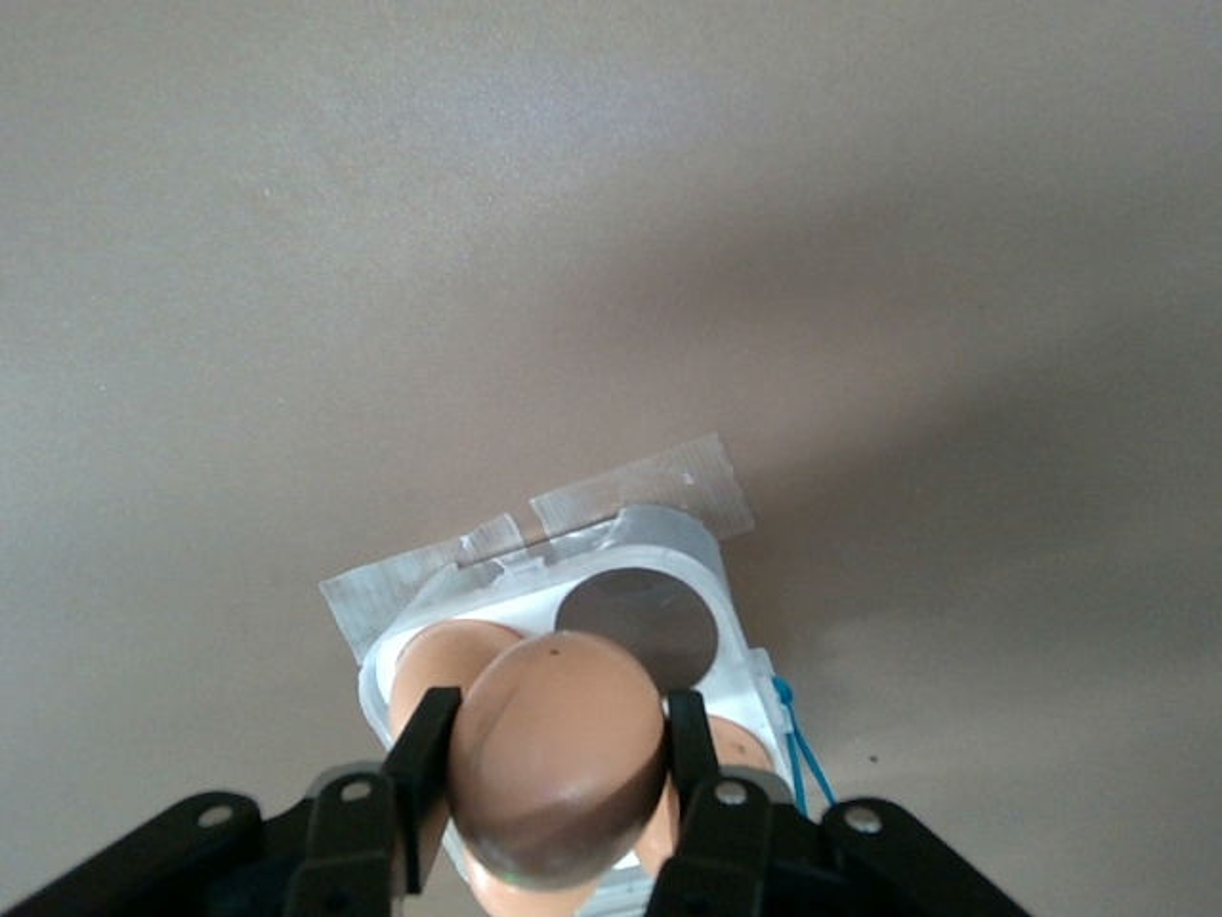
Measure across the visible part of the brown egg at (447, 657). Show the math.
Real size ≈ 3.2 cm
Opposite edges: (389, 715), (484, 621)
Size in the image = √((484 - 389)² + (715 - 621)²) = 134 px
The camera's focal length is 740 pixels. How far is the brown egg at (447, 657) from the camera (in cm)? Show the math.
Depth = focal length × real size / size in the image = 740 × 3.2 / 134 = 17.7 cm
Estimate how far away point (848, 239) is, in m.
0.180
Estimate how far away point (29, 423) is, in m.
0.220
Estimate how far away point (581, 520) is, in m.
0.213
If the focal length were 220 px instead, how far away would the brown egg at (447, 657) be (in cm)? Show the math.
Depth = focal length × real size / size in the image = 220 × 3.2 / 134 = 5.3 cm
